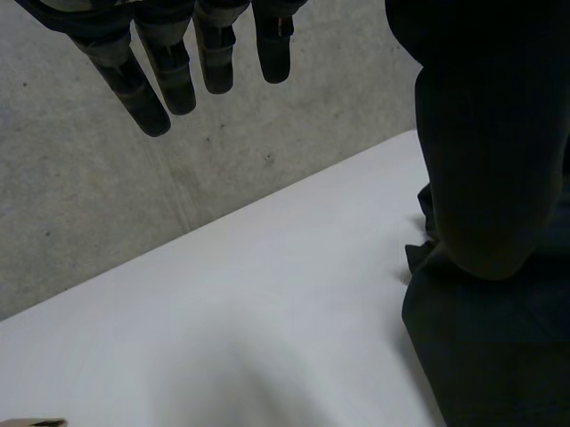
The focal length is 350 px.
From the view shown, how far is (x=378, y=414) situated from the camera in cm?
27.9

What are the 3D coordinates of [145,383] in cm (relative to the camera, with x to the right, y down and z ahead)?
(-14.6, 17.5, 36.2)

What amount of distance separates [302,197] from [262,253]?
19.8cm

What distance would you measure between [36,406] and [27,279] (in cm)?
27.4

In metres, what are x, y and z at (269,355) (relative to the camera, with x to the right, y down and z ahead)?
(-0.017, 0.143, 0.359)

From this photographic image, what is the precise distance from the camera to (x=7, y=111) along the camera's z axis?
51.3cm

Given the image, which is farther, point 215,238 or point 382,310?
point 215,238

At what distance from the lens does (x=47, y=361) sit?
43.3cm

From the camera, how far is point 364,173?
2.429ft

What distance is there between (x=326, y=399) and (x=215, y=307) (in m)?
0.201

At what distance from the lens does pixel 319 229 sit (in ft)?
1.878

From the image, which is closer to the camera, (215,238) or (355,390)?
(355,390)

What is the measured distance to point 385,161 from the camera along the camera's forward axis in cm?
77.6

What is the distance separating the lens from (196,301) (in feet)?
1.557

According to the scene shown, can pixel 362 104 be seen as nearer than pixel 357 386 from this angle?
No

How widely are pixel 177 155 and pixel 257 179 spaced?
174 mm

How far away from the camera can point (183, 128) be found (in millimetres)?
646

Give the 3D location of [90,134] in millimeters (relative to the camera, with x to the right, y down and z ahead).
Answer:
(-322, -135, 572)

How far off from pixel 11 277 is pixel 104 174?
0.713 ft

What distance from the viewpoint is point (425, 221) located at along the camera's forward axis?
51.9 centimetres

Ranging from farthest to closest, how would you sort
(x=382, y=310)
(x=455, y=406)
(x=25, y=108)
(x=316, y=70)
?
1. (x=316, y=70)
2. (x=25, y=108)
3. (x=382, y=310)
4. (x=455, y=406)

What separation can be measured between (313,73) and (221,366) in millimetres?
632

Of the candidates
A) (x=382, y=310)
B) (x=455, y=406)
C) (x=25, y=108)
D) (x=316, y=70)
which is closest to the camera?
(x=455, y=406)
